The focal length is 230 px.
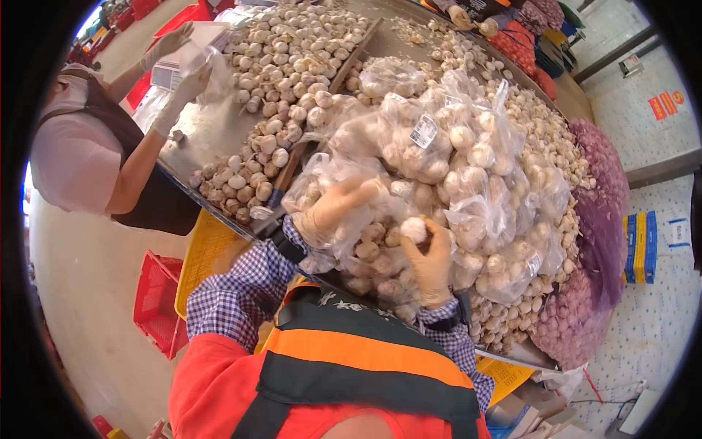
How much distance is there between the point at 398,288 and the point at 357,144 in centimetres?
31.6

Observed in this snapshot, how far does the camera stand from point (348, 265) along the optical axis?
438 millimetres

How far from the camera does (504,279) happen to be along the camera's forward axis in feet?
1.288

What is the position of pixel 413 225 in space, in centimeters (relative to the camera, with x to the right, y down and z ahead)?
(7.7, 1.0, 37.9)

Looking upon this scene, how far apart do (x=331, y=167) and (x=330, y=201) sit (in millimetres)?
133

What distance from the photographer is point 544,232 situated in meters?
0.417

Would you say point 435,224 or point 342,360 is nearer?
point 342,360

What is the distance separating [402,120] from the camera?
381mm

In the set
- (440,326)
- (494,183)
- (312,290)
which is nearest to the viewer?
(440,326)

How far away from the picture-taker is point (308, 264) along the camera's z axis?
45.3cm

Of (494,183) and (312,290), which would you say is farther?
(312,290)

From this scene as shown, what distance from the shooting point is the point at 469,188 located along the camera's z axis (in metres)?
0.373

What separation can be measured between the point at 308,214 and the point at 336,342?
0.639 ft

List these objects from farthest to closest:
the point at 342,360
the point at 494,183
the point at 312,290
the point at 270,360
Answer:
1. the point at 312,290
2. the point at 494,183
3. the point at 342,360
4. the point at 270,360

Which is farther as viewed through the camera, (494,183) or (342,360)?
(494,183)

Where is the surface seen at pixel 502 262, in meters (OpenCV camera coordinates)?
(0.270, 0.087, 0.388)

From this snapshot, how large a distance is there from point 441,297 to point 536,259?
9.45 inches

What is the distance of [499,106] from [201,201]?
2.474 ft

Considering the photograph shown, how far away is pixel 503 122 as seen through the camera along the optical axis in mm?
366

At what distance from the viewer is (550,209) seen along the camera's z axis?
392 mm

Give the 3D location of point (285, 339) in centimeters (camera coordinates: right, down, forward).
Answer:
(-9.2, 13.3, 21.3)

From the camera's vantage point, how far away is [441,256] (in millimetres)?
362

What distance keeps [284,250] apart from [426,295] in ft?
0.798
